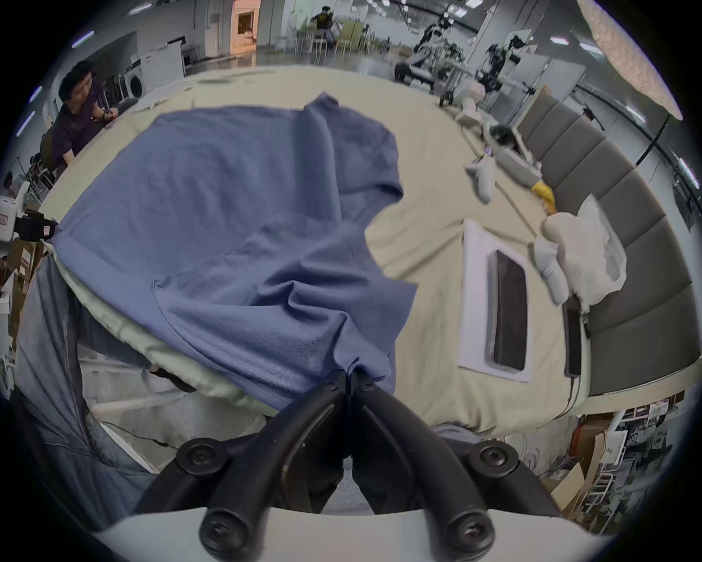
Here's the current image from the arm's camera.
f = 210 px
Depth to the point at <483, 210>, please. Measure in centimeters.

29.9 centimeters

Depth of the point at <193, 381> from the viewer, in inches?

4.3 inches

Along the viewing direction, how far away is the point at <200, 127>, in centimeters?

26.5 centimeters

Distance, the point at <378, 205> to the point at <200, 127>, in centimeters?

39.9 centimeters

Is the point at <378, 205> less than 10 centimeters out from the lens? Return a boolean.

false

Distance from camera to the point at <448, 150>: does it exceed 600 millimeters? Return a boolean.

false

